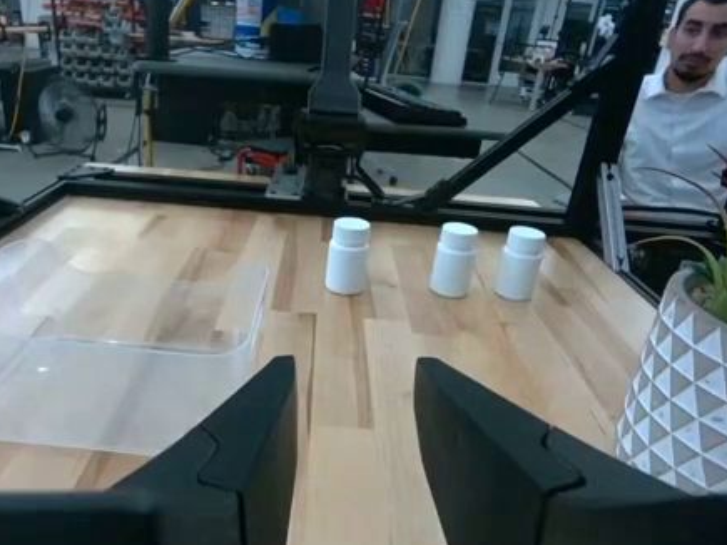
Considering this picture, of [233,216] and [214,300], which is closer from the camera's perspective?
[214,300]

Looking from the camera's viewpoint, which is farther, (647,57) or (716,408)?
(647,57)

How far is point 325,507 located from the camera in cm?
31.3

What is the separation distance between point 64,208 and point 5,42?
2.88 meters

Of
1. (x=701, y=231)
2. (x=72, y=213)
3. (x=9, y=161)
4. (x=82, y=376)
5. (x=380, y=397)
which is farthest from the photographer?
(x=9, y=161)

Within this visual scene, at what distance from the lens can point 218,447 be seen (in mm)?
66

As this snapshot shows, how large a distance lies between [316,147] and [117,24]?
2.87 m

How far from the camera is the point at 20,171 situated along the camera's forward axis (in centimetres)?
271.2

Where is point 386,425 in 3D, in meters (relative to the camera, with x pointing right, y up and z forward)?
(0.016, -0.108, 0.383)

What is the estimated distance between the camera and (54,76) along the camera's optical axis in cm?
284.5

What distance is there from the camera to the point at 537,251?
55.2 cm

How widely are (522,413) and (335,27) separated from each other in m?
0.64

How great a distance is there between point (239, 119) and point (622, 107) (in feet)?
1.98

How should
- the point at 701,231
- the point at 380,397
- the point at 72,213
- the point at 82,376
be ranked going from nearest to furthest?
the point at 82,376
the point at 380,397
the point at 72,213
the point at 701,231

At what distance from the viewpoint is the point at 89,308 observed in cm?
44.9

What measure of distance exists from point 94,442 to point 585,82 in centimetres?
67.5

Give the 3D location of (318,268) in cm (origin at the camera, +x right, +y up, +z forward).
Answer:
(-5.0, 0.4, 57.8)

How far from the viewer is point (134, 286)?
0.49 metres

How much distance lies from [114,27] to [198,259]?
2.99m

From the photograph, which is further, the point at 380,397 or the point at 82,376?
the point at 380,397

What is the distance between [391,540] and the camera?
30.2 cm

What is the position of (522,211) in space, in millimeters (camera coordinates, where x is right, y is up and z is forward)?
(220, 85, 787)

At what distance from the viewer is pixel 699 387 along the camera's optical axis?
30.7 centimetres
